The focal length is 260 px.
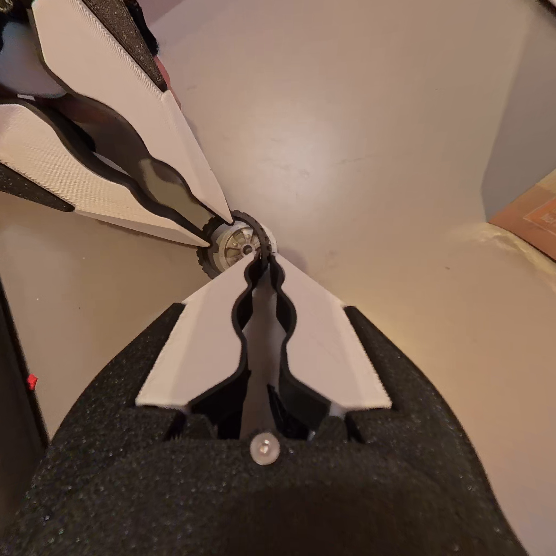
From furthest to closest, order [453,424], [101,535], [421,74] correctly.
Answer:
[421,74] → [453,424] → [101,535]

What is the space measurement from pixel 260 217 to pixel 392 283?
0.09 meters

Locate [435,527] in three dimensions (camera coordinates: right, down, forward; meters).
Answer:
(0.025, 0.041, 0.042)

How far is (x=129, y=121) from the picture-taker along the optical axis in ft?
0.34

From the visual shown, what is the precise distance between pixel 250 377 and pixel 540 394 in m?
0.15

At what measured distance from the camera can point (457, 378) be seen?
0.14 m

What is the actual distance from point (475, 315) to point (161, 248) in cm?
19.9

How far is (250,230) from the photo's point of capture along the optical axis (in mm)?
156

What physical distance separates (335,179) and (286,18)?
5.27 inches

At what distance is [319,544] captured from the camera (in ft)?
0.13

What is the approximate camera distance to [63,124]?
10.6 cm

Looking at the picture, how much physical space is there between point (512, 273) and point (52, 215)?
31.1cm

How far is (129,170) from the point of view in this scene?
0.19m

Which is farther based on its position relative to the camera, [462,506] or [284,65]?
[284,65]

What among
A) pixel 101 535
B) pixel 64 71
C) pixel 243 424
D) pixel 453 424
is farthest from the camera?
pixel 243 424

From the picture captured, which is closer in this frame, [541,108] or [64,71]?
[64,71]

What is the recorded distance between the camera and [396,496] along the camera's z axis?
0.149 feet

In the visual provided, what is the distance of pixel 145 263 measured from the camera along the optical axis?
0.583 ft

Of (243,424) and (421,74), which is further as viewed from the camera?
(421,74)

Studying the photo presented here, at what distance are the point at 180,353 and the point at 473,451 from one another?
74mm

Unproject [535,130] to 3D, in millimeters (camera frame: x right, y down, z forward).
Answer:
(151, -86, 162)

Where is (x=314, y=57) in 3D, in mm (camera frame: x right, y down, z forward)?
(25, -155, 188)

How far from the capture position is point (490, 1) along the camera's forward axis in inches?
7.03
